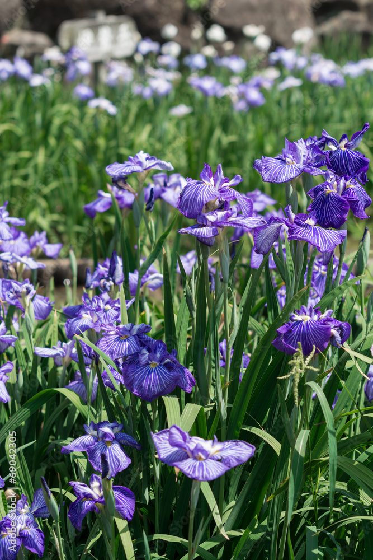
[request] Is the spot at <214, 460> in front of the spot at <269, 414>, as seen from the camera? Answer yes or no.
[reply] Yes
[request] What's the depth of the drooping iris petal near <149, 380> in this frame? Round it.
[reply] 1.13m
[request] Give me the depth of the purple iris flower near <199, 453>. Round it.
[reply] 1.01m
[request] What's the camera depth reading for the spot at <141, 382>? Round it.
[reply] 1.13m
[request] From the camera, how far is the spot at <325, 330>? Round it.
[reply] 1.13m
